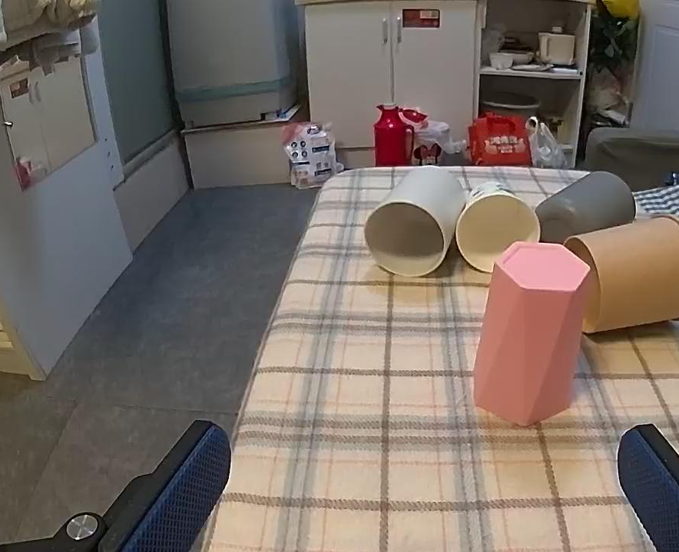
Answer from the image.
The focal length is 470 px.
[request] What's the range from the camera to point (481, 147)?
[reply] It's 176.2 cm away.
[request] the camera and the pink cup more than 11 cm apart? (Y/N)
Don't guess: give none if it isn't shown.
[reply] Y
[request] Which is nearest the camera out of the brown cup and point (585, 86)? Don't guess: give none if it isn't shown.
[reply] Closer: the brown cup
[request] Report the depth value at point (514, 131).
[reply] I'd estimate 174.2 cm.
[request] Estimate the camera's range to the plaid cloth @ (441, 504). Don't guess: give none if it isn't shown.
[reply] Its depth is about 22.2 cm.
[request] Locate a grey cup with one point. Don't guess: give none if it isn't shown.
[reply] (584, 208)
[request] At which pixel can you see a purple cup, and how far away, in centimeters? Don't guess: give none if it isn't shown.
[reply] none
